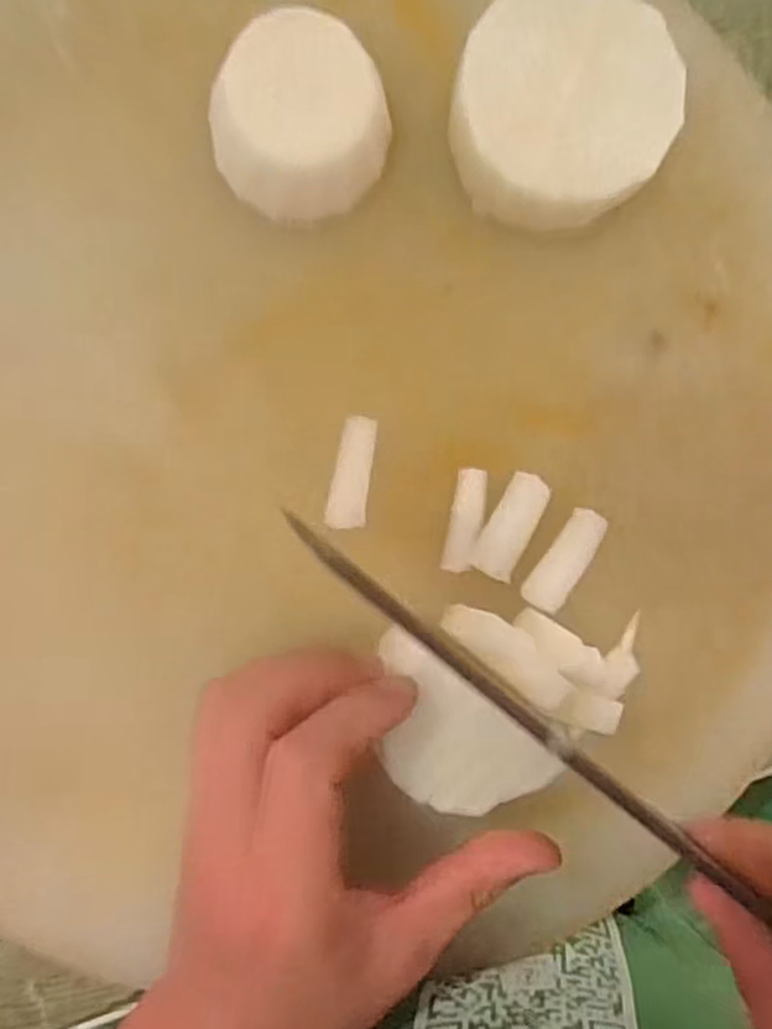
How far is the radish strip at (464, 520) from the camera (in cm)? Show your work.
Edge pixels: (476, 468), (456, 573)
Actual size ≈ 3.9 cm
Size in the image = √((476 − 456)² + (573 − 468)²) = 107 px
Focal length ≈ 780 px
Depth = focal length × actual size / size in the image = 780 × 3.9 / 107 = 28.4 cm
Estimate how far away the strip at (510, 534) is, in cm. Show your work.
Edge pixels: (538, 475), (486, 576)
Actual size ≈ 4.1 cm
Size in the image = √((538 − 486)² + (576 − 475)²) = 114 px
Depth = focal length × actual size / size in the image = 780 × 4.1 / 114 = 28.1 cm
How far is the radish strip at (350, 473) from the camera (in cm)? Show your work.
Edge pixels: (358, 415), (343, 530)
Actual size ≈ 4.2 cm
Size in the image = √((358 − 343)² + (530 − 415)²) = 116 px
Depth = focal length × actual size / size in the image = 780 × 4.2 / 116 = 28.2 cm
